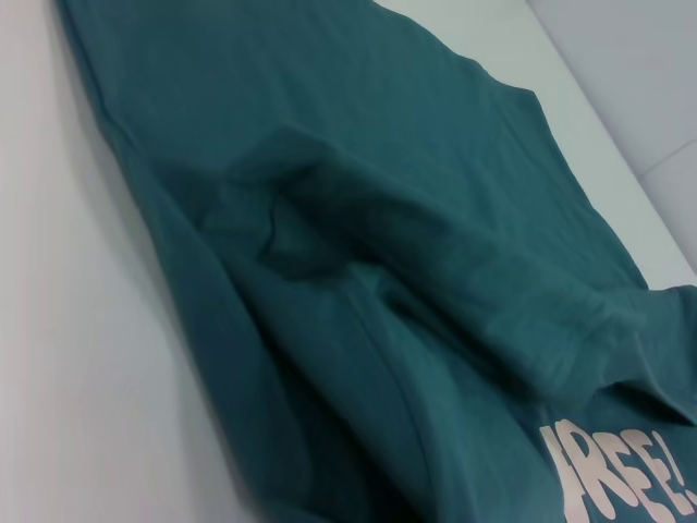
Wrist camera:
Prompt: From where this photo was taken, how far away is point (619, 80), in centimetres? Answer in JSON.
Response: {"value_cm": 91.9}

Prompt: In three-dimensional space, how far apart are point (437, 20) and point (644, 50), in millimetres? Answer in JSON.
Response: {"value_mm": 404}

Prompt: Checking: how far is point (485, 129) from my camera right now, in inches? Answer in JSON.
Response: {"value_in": 21.4}

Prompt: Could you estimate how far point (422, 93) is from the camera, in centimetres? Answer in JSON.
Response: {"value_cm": 48.9}

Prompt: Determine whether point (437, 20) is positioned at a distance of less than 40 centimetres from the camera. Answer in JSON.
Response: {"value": false}

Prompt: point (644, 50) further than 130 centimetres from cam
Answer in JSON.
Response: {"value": false}

